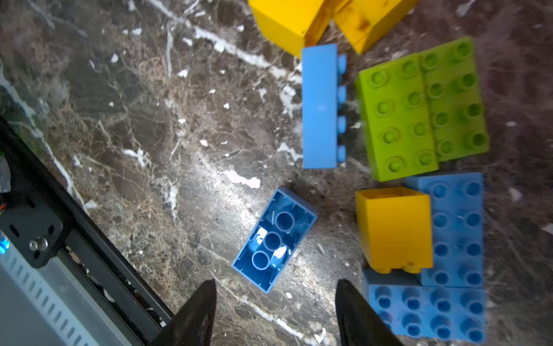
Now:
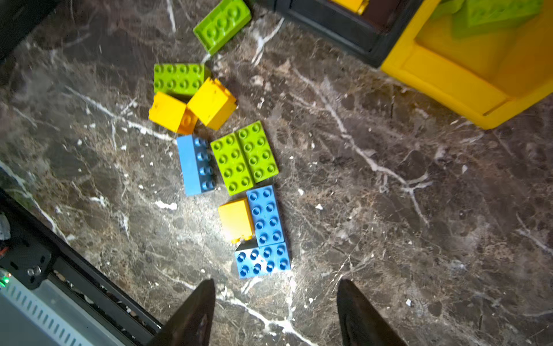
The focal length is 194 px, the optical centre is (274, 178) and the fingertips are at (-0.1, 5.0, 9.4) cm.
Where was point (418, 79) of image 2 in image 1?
out of view
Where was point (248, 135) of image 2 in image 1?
[440, 66]
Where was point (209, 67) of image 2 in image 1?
out of view
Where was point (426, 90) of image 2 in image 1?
out of view
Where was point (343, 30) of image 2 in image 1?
out of view
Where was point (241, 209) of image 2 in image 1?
[419, 212]
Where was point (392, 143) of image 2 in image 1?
out of view
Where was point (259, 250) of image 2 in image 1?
[422, 293]
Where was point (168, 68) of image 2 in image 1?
out of view
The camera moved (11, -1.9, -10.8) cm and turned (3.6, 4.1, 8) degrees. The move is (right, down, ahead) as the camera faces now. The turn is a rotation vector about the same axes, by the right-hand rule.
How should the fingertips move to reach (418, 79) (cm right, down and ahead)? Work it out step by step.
Same point in image 1: out of view, so can't triangulate
Depth by eye ≈ 18.5 cm
Right of the camera ≈ 13.8 cm
Down from the camera ≈ -8.9 cm
Offset = (right, down, depth) - fingertips = (13.8, -8.9, 18.5) - (-0.1, 5.0, 9.4) = (13.9, -13.9, 9.1) cm
Between the fingers? no
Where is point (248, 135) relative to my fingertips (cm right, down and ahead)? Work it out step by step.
Same point in image 1: (440, 66)
Lens distortion: small
Corrected for the turn = (440, 66) rotated by (-3.6, -4.1, -8) degrees = (398, 68)
Disparity in x = 398 - 248 = 150 px
Pixels from centre = 398 - 274 = 124 px
Depth = (focal length × move right - pixels from centre × move ahead) / disparity = (194 × 11 - 124 × (-10.8)) / 150 = (2134 - (-1339.2)) / 150 = 3473.2 / 150 = 23.2 cm
Right of the camera ≈ -3.1 cm
Down from the camera ≈ -4.8 cm
Offset = (right, down, depth) - fingertips = (-3.1, -4.8, 23.2) - (-0.1, 5.0, 9.4) = (-3.0, -9.8, 13.8) cm
Between the fingers? no
